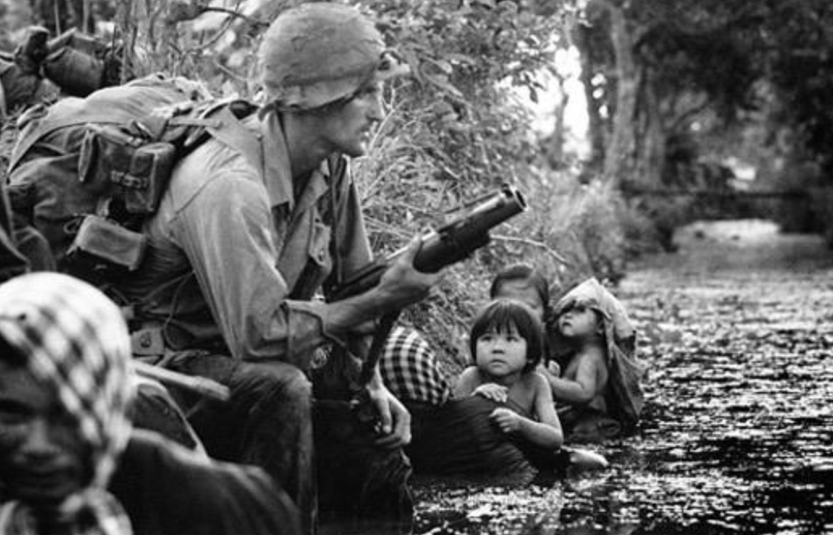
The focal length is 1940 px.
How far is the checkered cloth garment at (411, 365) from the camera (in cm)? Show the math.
Opposite edges: (396, 325), (436, 405)
Actual span ≈ 32.6 cm
Span in pixels = √((436 - 396)² + (405 - 325)²) = 89 px
Depth = focal length · actual span / span in pixels = 1940 · 32.6 / 89 = 710.6 cm
